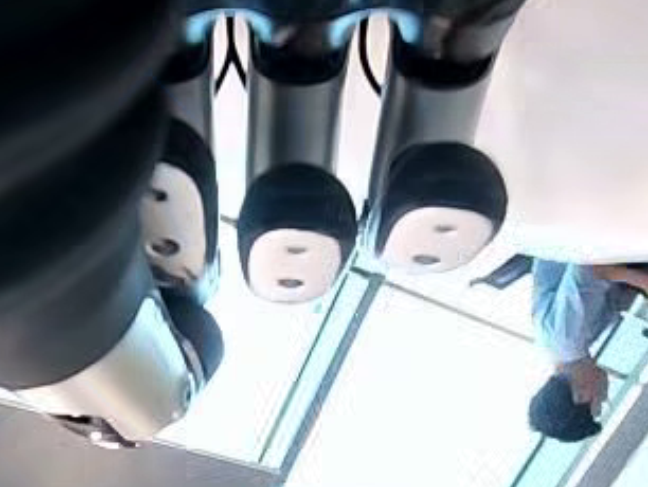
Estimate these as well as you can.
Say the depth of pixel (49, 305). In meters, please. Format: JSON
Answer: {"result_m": 0.072}
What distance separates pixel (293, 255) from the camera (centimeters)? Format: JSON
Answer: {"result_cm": 11.6}
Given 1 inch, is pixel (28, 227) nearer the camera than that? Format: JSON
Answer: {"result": false}
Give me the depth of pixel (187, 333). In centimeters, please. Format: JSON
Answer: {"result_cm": 14.7}
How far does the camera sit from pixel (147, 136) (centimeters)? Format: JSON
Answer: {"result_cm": 7.2}
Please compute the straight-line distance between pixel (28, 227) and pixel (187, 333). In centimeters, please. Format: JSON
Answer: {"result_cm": 8.7}
